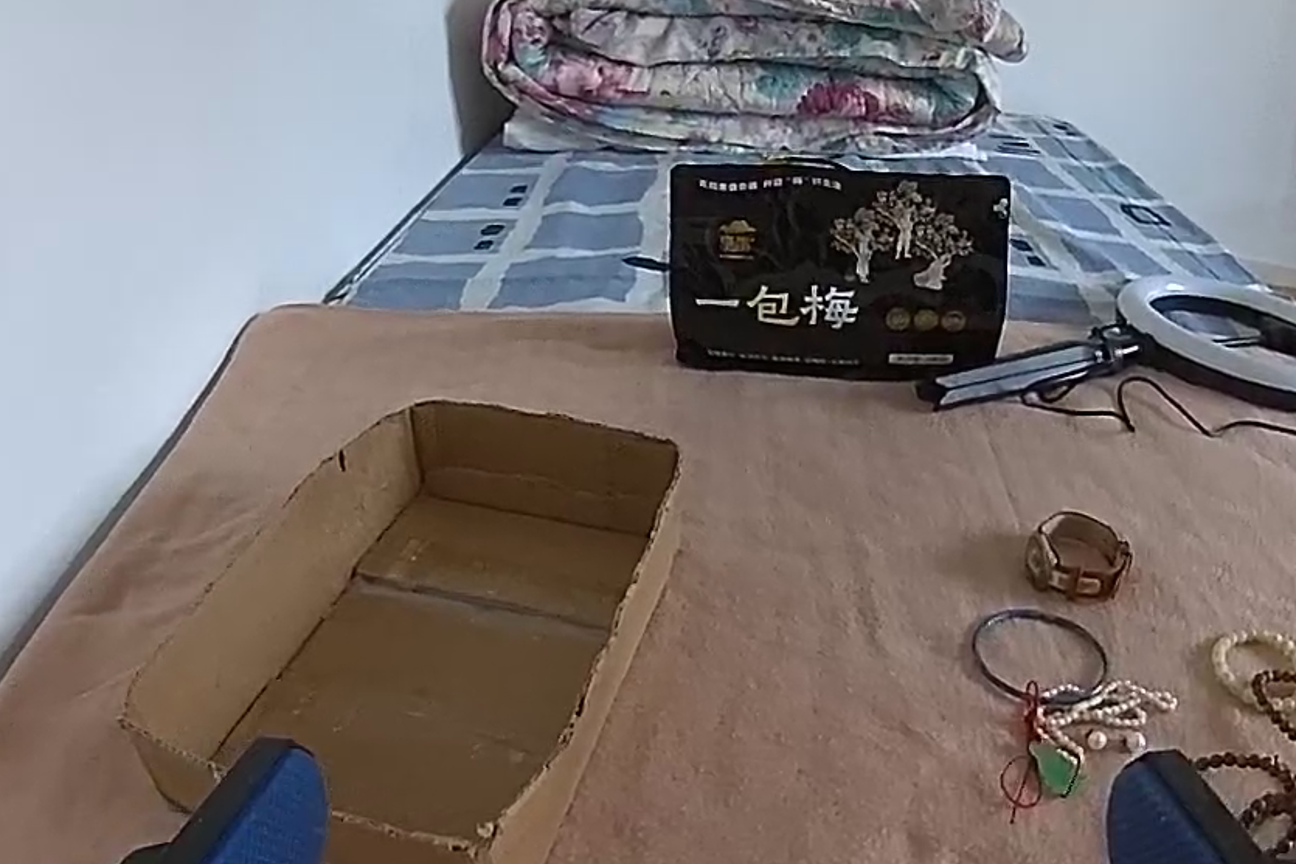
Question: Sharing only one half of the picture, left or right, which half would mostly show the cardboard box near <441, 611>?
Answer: Left

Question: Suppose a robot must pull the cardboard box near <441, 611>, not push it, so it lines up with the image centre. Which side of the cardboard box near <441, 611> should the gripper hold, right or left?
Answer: Right

